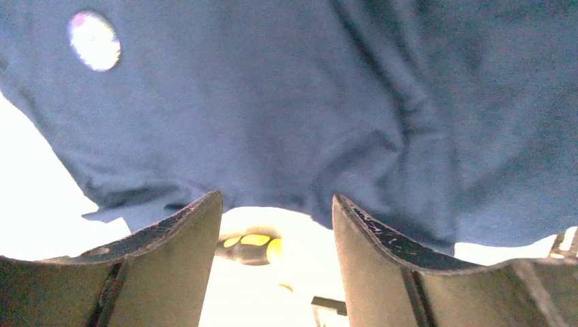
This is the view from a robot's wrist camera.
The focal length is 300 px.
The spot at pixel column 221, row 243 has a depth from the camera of 30.1 cm.
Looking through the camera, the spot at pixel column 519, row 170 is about 16.2 cm away.
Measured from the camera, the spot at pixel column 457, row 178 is 16.5 cm away.
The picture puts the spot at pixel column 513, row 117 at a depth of 15.1 cm.
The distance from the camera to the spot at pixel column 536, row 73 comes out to 13.5 cm.
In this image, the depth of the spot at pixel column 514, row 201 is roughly 16.8 cm.
